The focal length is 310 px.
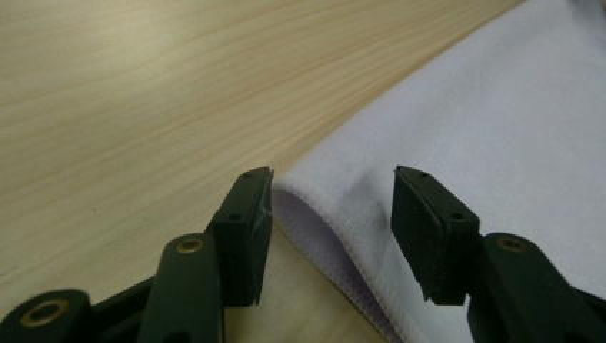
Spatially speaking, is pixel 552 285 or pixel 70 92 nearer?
pixel 552 285

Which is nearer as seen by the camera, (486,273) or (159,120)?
(486,273)

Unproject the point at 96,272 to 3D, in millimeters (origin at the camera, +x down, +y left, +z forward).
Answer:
(33, 69, 102)

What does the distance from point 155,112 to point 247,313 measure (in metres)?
0.09

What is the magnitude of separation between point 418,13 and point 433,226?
22.3 cm

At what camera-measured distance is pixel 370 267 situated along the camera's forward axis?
98mm

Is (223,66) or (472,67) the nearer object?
(223,66)

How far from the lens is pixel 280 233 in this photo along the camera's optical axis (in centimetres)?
10.8

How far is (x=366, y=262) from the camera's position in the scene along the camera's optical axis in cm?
9.8

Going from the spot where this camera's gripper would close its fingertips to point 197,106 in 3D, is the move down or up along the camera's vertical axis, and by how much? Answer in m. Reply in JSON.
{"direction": "up", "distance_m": 0.038}

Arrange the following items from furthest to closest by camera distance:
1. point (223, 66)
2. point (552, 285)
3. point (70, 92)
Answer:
1. point (223, 66)
2. point (70, 92)
3. point (552, 285)

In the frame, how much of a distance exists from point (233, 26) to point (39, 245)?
0.14 m

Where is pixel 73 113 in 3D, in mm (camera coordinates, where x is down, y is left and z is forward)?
(-24, 96, 128)

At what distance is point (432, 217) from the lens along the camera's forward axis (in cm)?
7.5

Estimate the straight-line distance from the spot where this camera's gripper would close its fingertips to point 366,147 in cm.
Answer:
3.1

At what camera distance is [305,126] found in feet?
0.51

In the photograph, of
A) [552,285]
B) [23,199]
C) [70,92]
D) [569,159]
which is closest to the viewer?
[552,285]

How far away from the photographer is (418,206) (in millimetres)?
83

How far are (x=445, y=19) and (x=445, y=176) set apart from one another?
0.522 feet

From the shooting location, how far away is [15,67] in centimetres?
13.2

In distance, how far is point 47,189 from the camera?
4.37 inches

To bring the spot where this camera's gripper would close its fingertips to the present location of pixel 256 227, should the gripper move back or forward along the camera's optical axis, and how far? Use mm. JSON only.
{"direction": "back", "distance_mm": 35}

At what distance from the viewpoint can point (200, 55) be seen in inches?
6.37

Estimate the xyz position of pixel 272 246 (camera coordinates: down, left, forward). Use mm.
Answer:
(29, 12, 122)

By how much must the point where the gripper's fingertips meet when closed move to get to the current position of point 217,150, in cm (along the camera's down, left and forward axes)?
(-1.7, 4.7, 2.3)

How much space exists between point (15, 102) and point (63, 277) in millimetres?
78
